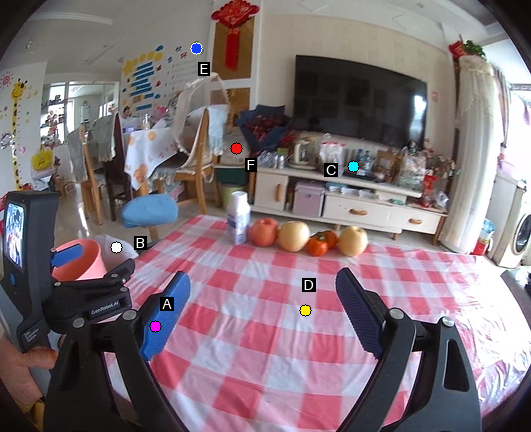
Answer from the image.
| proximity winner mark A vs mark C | mark A |
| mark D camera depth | 341 millimeters |
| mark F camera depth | 1667 millimeters |
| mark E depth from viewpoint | 1500 millimeters |
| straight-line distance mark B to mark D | 499 millimeters |
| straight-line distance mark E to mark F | 1273 millimeters |
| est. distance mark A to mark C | 1799 millimeters |
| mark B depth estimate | 450 millimeters |
